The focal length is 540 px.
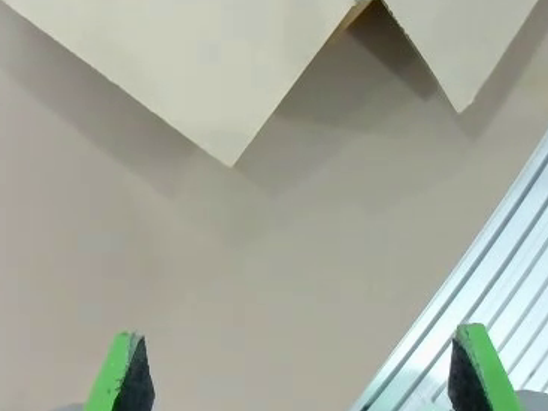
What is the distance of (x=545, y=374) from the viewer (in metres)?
0.57

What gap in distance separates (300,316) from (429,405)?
258mm

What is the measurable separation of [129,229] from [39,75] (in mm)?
135

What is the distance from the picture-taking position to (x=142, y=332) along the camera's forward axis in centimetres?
39.1

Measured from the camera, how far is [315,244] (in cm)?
39.8

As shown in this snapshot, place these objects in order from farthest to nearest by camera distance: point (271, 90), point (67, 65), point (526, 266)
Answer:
1. point (526, 266)
2. point (67, 65)
3. point (271, 90)

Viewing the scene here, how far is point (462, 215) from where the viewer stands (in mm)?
407

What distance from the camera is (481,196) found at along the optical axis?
40.7cm

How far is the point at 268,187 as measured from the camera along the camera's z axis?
15.48 inches

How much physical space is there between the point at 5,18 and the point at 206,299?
10.50 inches

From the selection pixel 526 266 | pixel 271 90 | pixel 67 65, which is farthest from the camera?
pixel 526 266

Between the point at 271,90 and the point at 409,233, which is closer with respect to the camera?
the point at 271,90

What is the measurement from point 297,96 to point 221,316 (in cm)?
17.1

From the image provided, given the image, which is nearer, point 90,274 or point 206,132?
point 206,132

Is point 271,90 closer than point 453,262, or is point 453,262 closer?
point 271,90

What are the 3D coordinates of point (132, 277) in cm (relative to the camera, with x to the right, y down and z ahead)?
(-10.5, 5.3, 38.8)

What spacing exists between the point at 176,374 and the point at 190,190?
5.50 inches

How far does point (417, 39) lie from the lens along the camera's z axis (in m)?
0.31

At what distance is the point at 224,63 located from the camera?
0.32 m

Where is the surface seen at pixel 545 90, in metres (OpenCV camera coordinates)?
(0.227, -0.096, 0.407)

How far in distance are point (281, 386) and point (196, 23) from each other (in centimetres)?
26.9

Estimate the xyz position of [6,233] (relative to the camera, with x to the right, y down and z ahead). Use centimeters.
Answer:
(-20.3, 2.2, 37.8)

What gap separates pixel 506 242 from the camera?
0.56 m
